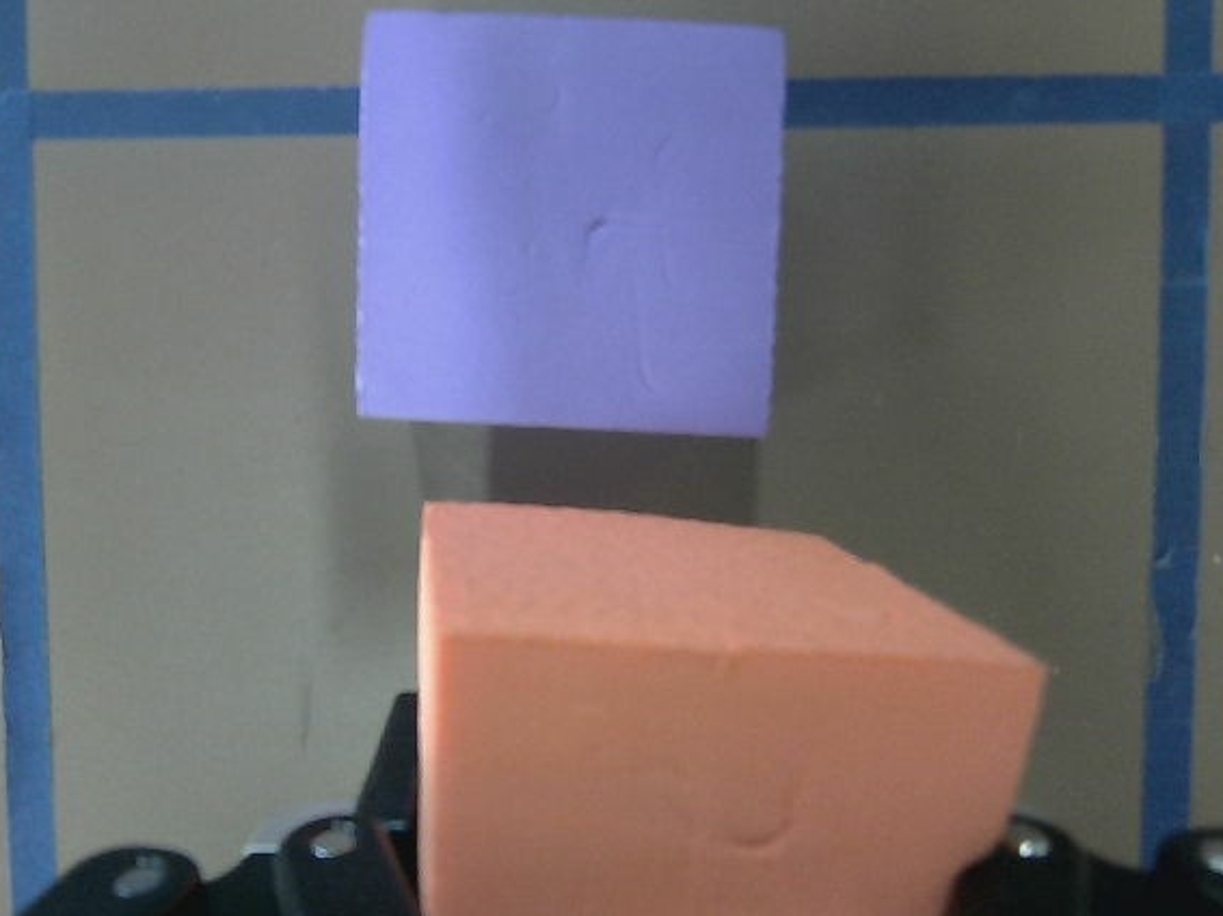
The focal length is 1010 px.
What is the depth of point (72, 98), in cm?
20.3
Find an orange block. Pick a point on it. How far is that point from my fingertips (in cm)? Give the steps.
Where the fingertips would meet: at (624, 743), depth ~ 15.9 cm
Orange block: at (718, 755), depth ~ 9.2 cm
Ahead = object depth - fingertip depth = 9.2 - 15.9 = -6.7 cm
Right of the fingertips ~ 0.4 cm
Down from the fingertips ~ -1.5 cm
Straight-line distance = sqrt(ahead**2 + right**2 + down**2) = sqrt((-6.7)**2 + 0.4**2 + (-1.5)**2) = 6.9 cm
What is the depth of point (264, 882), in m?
0.104
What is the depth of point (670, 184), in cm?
14.5
